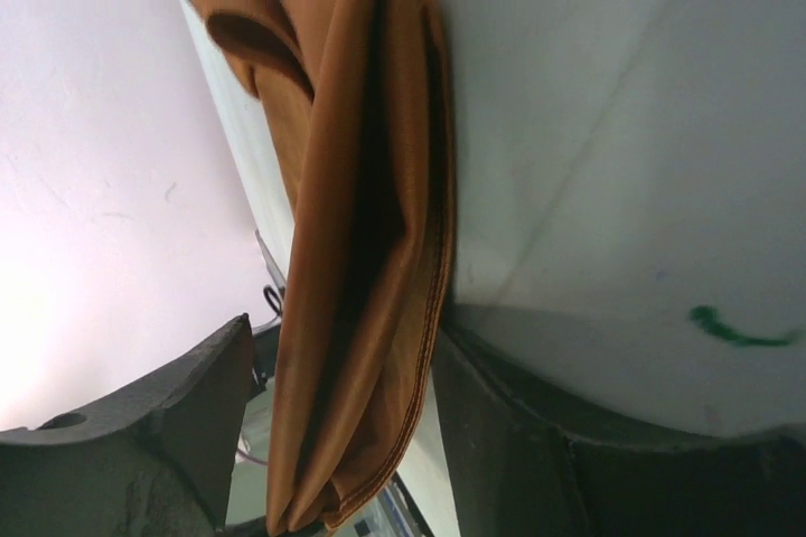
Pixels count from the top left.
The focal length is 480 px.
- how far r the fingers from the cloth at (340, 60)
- ~0.077 m
